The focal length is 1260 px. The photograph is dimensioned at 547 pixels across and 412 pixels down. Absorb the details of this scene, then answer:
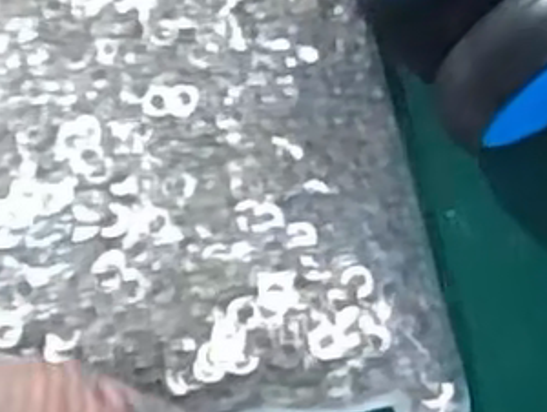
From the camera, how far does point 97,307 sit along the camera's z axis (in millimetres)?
522

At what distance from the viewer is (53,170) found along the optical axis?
539 millimetres

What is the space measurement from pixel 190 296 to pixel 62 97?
0.108 m

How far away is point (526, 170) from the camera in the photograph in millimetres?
593

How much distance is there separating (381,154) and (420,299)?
6.8cm

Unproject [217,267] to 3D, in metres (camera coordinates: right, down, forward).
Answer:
(-0.023, 0.025, 0.527)

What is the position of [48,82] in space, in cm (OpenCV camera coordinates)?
(-10.0, -5.5, 55.8)

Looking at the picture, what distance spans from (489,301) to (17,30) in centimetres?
25.2

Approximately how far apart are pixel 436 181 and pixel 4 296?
20.6 centimetres

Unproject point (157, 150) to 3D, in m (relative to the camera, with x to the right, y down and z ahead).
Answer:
(-0.050, -0.024, 0.541)

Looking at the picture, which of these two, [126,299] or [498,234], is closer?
[126,299]

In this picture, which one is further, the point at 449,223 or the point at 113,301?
the point at 449,223

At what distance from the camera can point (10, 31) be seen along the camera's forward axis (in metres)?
0.573

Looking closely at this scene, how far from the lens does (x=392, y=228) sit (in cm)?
56.2

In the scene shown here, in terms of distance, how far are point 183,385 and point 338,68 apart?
6.31 inches

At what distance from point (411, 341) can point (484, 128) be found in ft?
0.322

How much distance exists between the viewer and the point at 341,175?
0.554 m

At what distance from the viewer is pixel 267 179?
540 mm

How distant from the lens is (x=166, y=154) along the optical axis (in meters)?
0.541

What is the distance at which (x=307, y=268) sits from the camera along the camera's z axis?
0.534 m

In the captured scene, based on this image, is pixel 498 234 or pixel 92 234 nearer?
pixel 92 234
